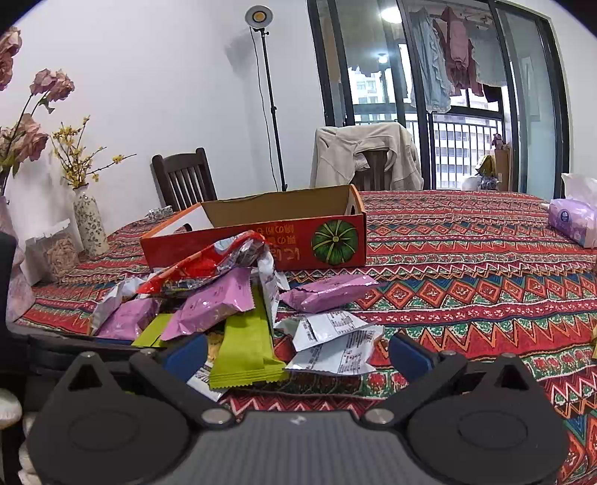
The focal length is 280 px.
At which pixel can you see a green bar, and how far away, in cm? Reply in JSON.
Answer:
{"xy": [246, 347], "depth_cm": 19.7}

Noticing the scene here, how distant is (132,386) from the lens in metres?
0.07

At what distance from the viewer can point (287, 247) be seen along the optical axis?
1.146ft

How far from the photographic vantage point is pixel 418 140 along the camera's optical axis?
1961 millimetres

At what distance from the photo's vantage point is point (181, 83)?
1.08 m

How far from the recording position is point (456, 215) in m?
0.50

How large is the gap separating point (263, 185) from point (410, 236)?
1.82 metres

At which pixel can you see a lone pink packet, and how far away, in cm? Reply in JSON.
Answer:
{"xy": [328, 293], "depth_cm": 23.0}

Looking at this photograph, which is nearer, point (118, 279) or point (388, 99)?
point (118, 279)

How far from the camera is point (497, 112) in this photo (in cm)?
268.1

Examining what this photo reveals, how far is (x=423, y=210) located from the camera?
557 millimetres

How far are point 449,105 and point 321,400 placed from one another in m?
2.79

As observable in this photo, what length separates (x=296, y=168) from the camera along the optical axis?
1.92 meters

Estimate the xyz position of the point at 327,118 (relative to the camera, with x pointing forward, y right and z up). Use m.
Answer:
(1.881, 0.217, 1.151)

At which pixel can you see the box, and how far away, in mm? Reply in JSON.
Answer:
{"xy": [292, 234], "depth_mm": 339}

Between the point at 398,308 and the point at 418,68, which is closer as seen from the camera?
the point at 398,308

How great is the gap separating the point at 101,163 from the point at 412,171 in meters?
1.25

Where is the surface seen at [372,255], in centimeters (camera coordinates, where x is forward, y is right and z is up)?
(38.2, 10.2, 2.0)

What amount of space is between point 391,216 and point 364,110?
1817mm

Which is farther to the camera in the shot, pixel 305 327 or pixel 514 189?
pixel 514 189
